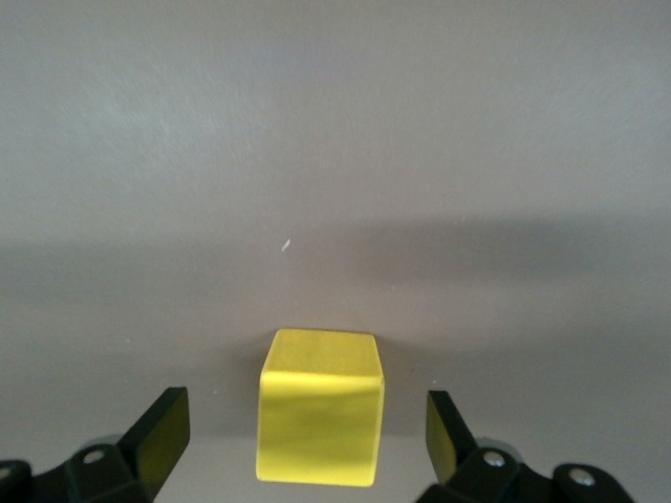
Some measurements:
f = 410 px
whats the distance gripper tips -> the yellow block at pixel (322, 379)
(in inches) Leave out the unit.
0.4

